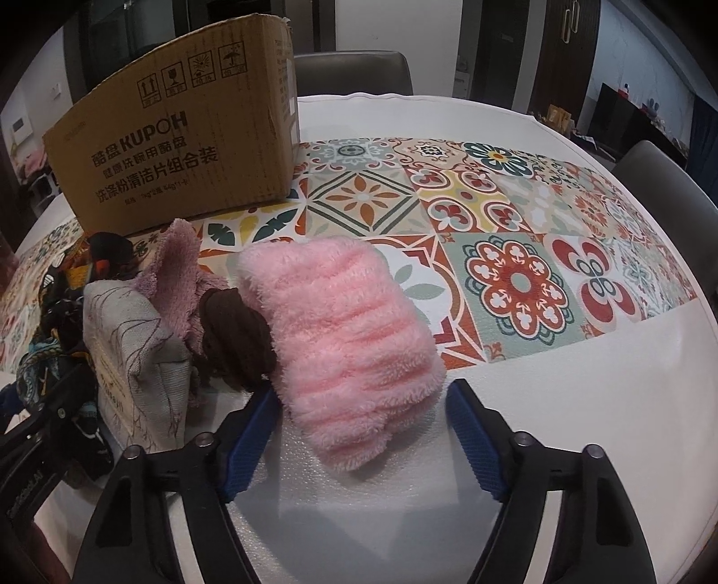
**Between the spot at pixel (304, 515) and the spot at pixel (442, 225), which is at greater depth?**
spot at pixel (442, 225)

**is the spot at pixel (355, 453) more distant from the lens than the spot at pixel (566, 283)**
no

**So how far away from us is the spot at pixel (435, 225) in this picture (millimeters)? A rough figure will do. Digits only.**
190

